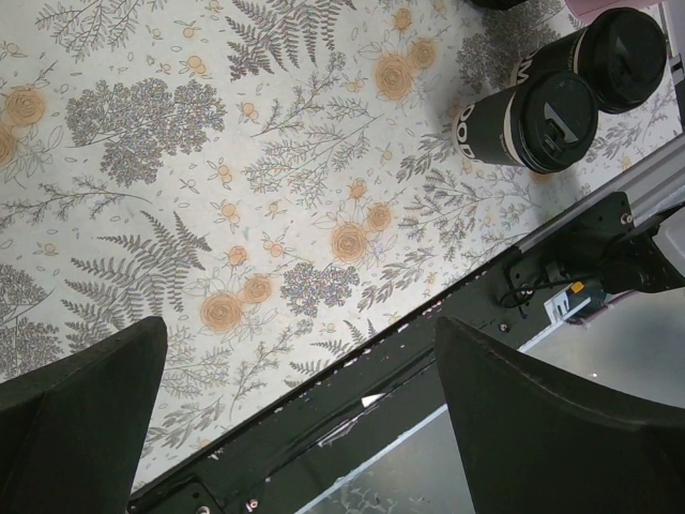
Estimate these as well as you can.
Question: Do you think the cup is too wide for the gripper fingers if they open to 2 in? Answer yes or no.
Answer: yes

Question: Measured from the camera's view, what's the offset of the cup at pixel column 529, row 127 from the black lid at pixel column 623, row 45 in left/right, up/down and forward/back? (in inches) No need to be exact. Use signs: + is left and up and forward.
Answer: [4, -3, -1]

